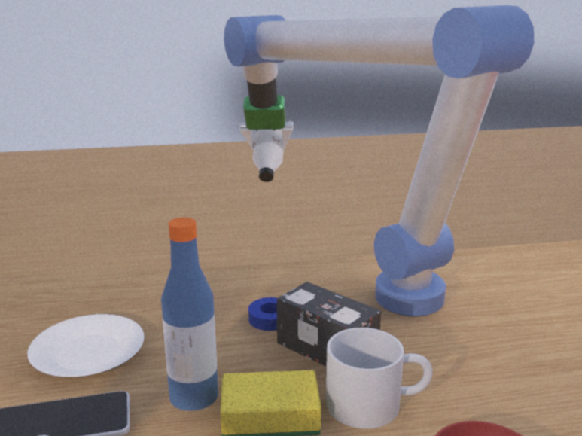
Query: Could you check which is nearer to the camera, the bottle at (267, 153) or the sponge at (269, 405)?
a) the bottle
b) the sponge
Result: b
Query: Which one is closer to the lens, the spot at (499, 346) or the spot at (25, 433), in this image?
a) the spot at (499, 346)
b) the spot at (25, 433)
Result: b
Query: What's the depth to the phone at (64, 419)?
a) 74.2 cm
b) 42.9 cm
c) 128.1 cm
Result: a
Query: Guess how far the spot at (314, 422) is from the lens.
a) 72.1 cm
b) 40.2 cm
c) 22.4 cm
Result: a
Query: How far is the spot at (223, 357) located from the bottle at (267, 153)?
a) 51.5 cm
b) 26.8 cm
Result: a
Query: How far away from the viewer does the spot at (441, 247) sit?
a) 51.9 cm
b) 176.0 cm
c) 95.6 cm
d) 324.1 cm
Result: c
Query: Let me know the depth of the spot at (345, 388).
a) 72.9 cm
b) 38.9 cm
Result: a
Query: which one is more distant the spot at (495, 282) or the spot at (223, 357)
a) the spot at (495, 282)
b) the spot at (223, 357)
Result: a
